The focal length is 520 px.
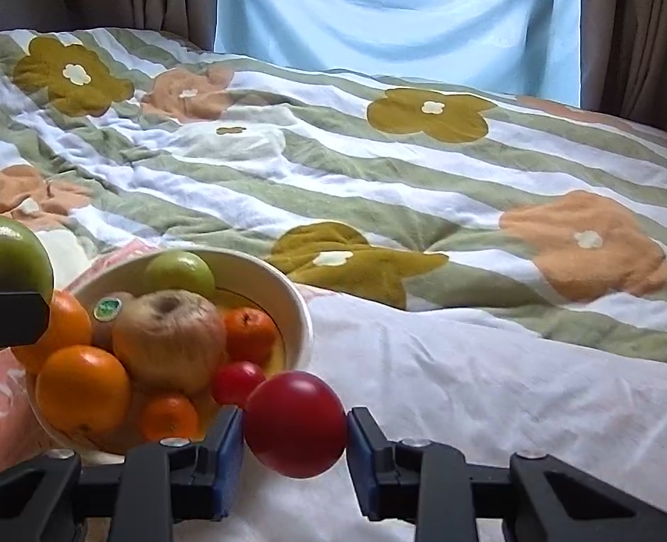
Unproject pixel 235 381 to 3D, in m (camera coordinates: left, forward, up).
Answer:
(0.061, 0.321, -0.069)

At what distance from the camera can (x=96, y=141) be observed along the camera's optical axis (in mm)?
1052

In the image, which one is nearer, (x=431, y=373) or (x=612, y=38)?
(x=431, y=373)

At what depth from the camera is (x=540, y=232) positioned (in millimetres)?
794

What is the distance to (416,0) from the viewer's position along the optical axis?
4.554ft

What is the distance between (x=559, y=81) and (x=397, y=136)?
0.74 meters

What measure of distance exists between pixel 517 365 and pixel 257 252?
50.0 cm

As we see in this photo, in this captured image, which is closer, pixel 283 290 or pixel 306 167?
pixel 283 290

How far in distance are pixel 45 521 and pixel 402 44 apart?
1602mm

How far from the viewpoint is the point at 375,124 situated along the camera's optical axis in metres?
1.07

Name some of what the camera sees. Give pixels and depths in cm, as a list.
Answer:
- red fruit [296, 424]: 13.4 cm
- bed [498, 355]: 37.6 cm

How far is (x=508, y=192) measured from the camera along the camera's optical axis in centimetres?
88.7

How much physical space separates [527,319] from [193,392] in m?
0.50

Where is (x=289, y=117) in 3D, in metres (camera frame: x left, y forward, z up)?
(0.089, 1.073, 0.320)

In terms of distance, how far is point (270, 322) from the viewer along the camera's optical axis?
36.2 cm

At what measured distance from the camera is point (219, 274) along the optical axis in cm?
41.4

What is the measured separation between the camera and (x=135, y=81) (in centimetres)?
126.3

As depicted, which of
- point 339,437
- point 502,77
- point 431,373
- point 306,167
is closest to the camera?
point 339,437
